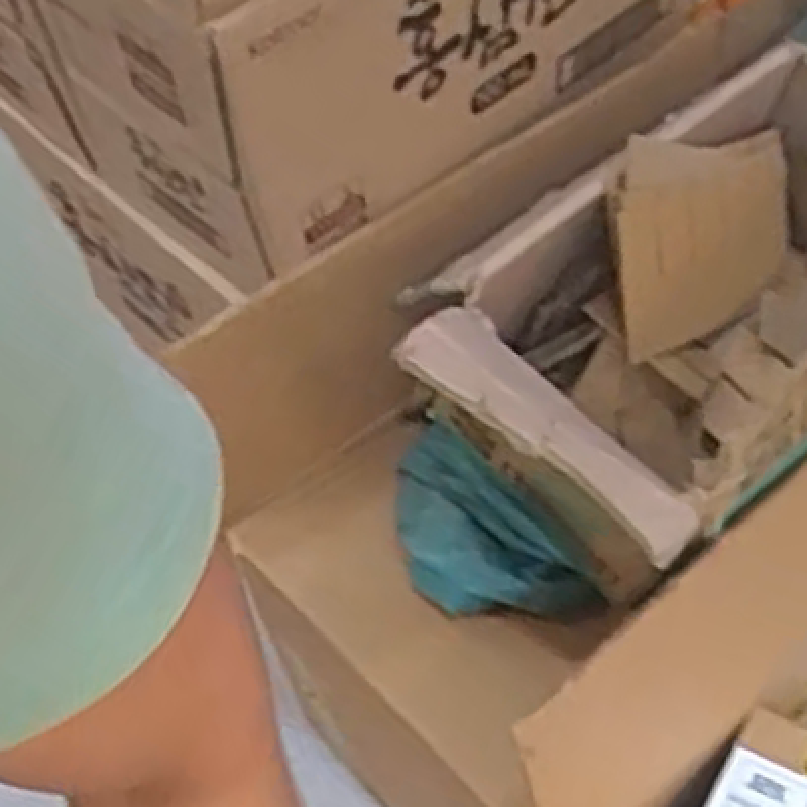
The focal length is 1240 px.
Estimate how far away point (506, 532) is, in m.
0.95
